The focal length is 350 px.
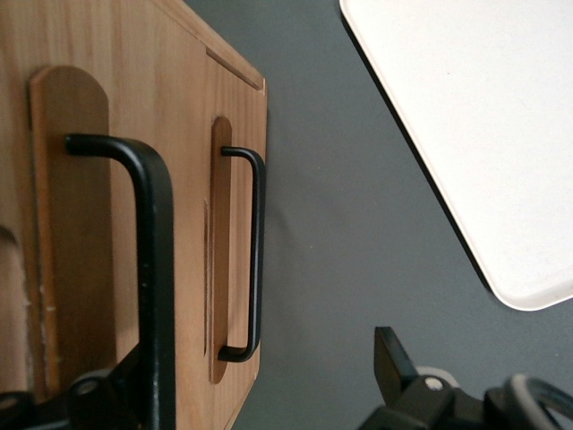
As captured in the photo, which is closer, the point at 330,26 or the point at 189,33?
the point at 189,33

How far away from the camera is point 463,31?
1.075 ft

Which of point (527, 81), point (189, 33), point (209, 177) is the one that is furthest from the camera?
point (527, 81)

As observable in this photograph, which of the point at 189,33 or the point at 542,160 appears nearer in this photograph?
the point at 189,33

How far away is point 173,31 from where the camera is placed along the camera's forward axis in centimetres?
18.7

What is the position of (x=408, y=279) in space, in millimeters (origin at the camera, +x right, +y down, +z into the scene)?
(128, 70, 375)

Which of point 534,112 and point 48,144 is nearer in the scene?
point 48,144

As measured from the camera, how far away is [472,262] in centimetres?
35.7

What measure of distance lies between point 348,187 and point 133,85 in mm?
256

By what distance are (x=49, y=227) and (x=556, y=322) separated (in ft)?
1.433

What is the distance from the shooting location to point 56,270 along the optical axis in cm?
12.1

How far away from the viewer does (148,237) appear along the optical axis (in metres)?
0.114

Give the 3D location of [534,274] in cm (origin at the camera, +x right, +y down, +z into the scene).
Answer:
(24.7, 6.0, 34.7)

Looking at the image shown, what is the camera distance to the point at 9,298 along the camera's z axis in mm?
108

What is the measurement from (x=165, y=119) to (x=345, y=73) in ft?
0.759

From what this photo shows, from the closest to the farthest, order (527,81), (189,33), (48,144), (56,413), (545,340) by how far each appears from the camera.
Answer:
1. (56,413)
2. (48,144)
3. (189,33)
4. (527,81)
5. (545,340)

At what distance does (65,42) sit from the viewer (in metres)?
0.121

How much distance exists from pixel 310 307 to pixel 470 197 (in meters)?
0.211

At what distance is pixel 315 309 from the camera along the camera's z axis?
0.402 m

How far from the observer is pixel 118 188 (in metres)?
0.151

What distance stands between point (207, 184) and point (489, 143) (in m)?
0.276

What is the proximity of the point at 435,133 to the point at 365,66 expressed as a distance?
98 millimetres

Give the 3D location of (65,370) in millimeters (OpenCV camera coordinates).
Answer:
(-83, 57, 126)
